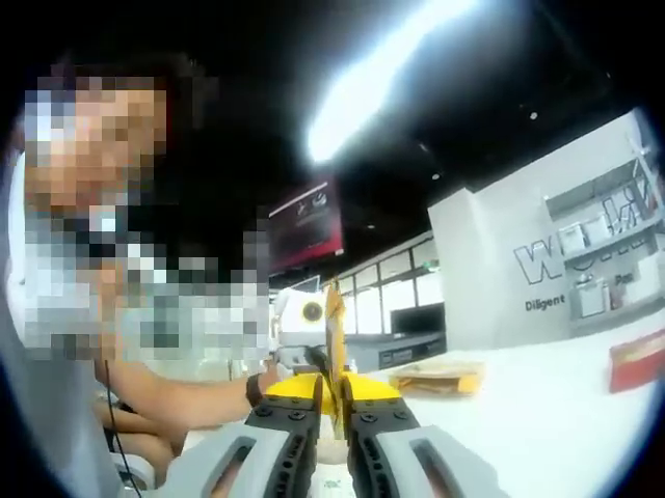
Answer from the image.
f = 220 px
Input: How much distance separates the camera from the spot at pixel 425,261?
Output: 376 cm or so.
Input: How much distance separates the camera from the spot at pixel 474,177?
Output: 243 cm or so.
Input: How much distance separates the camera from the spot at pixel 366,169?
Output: 240 cm or so.
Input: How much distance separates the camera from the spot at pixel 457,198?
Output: 261 cm or so.
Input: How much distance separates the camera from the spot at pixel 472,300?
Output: 234 cm or so.
